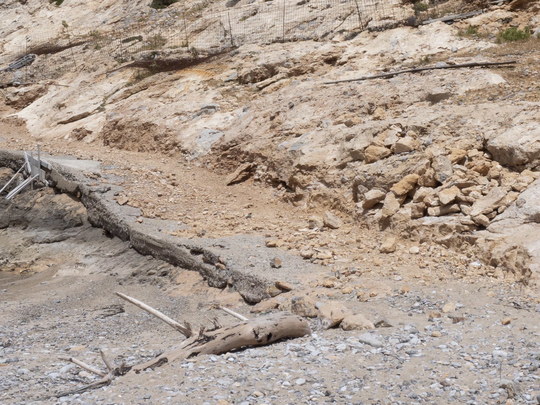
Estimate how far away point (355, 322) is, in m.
6.792
